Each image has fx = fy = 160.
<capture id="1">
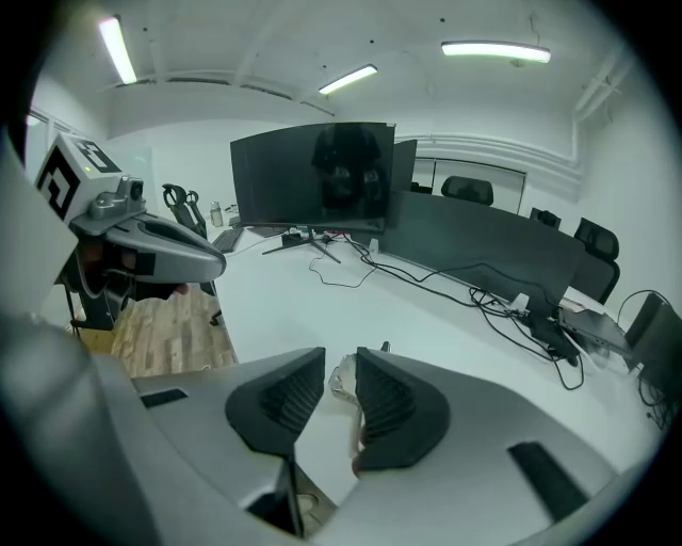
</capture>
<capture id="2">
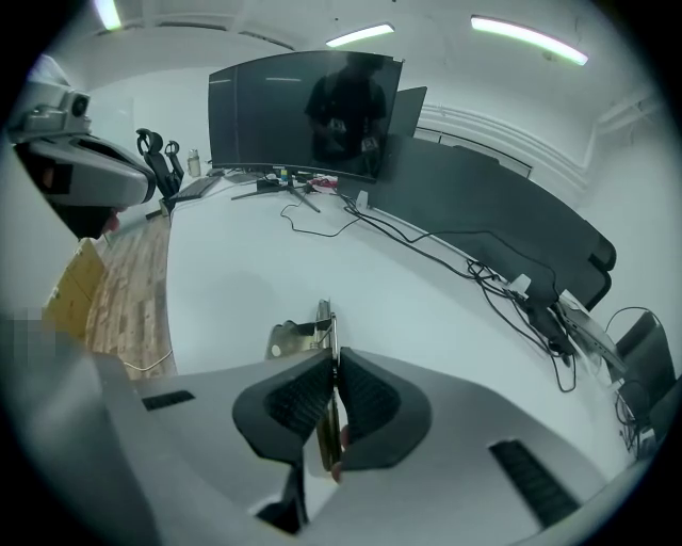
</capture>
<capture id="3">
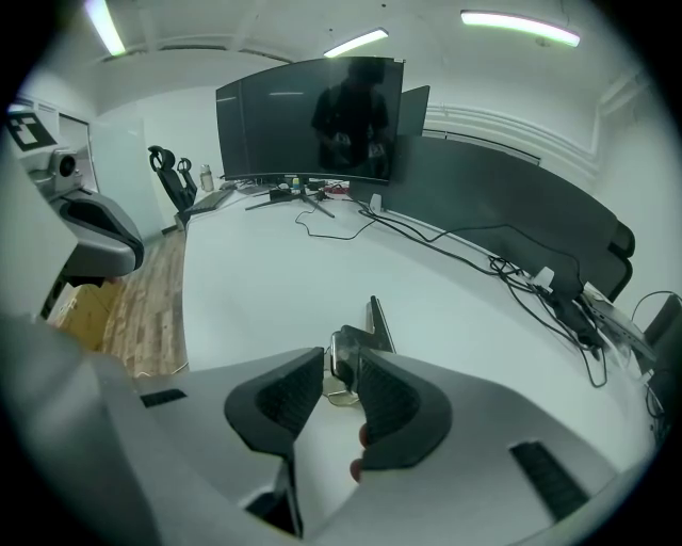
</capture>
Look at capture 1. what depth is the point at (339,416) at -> The point at (339,416) sits about 0.176m away.
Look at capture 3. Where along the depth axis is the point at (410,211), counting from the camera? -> The point at (410,211) sits about 0.469m away.
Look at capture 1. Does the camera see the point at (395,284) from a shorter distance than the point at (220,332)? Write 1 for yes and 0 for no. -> 1
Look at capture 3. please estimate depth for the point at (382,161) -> The point at (382,161) sits about 0.397m away.
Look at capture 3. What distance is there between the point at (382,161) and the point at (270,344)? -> About 0.494m apart.
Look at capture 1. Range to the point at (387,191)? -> Roughly 0.483m.
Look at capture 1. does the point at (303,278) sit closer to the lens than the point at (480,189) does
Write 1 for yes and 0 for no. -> 1
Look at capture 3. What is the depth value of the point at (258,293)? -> Estimated at 0.217m.
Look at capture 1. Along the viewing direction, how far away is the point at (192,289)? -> Maybe 1.634m.
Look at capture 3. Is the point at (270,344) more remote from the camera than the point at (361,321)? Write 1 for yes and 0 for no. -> 0
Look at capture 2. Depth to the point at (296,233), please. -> The point at (296,233) sits about 0.353m away.
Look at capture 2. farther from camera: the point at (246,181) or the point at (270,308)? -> The point at (246,181), I'd say.
